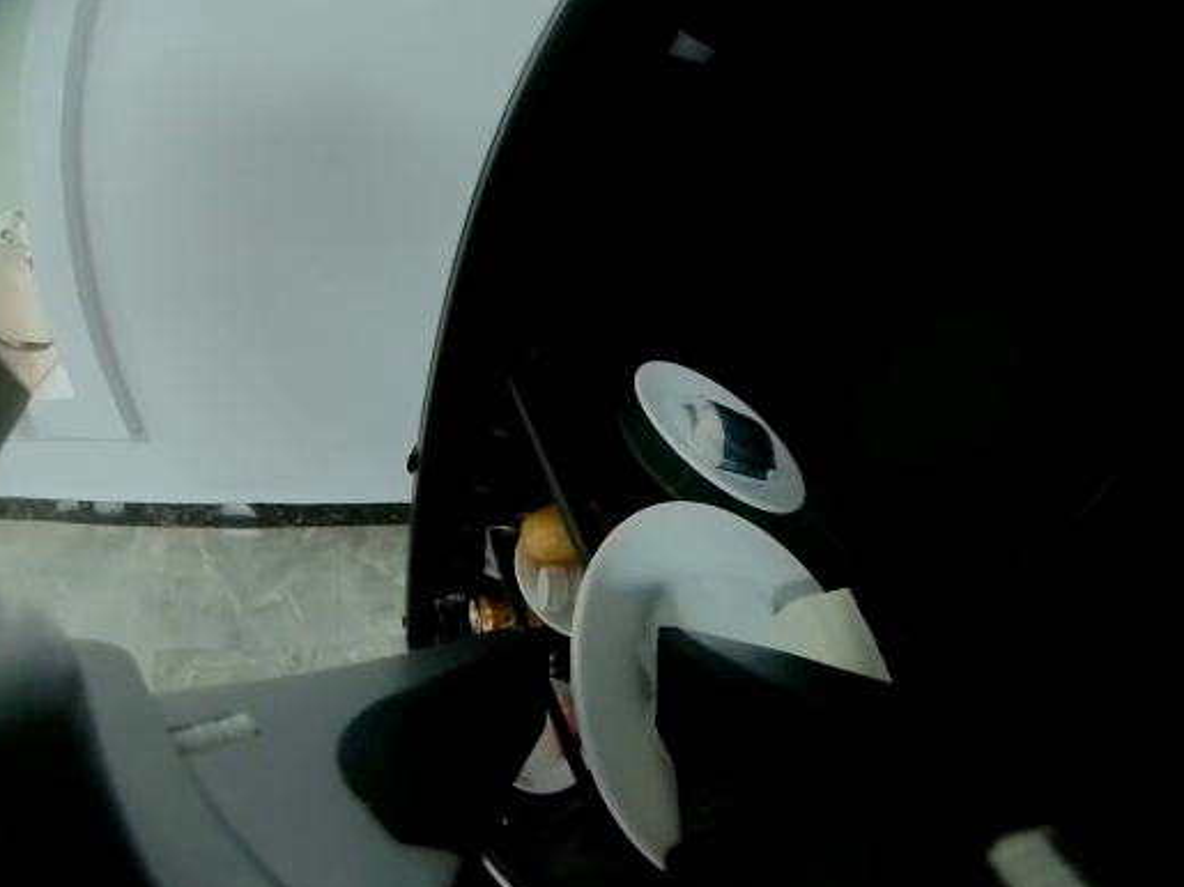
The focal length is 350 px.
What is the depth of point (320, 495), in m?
0.593
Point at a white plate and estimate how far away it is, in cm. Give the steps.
Pixel: (663, 384)
Opposite edges: (640, 368), (799, 504)
Size in the image = √((799 - 640)² + (504 - 368)²) = 209 px
Physical size ≈ 14.4 cm
Distance from the camera = focal length · physical size / size in the image = 350 · 14.4 / 209 = 24.1 cm
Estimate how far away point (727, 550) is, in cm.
13.4
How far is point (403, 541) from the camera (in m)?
0.735
